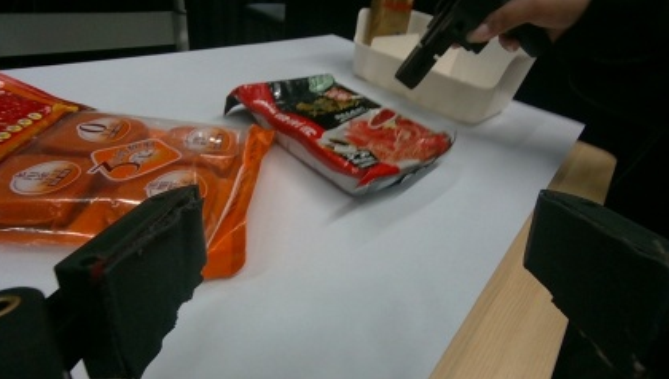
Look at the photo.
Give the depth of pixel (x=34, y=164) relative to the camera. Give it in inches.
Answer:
I'd say 8.7in.
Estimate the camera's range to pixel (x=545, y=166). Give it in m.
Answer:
Close to 0.391m.
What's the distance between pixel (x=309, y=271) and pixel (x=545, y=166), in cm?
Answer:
Straight line: 31.9cm.
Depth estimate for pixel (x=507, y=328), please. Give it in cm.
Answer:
Somewhere near 22.2cm.
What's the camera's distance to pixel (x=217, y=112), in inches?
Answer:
14.5in from the camera.
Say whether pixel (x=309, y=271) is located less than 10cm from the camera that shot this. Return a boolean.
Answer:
False
